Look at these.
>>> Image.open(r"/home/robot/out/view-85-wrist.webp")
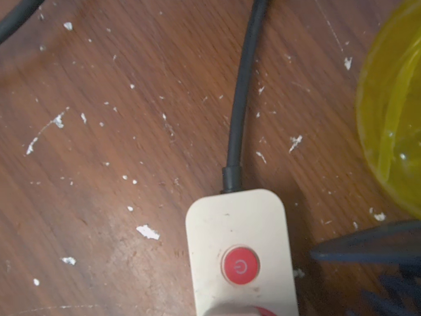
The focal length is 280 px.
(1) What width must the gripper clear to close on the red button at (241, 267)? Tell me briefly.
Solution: To fit around the red button at (241, 267), the fingers should spread 1.4 cm.
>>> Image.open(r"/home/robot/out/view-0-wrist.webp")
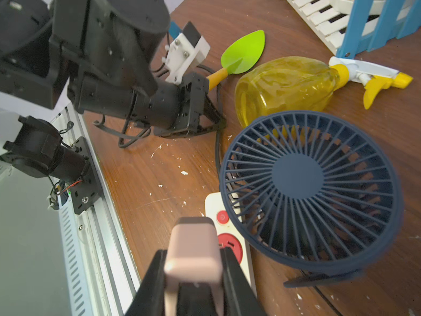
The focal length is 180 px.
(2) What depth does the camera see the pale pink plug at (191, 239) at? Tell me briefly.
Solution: The camera is separated from the pale pink plug at (191, 239) by 8.4 cm.
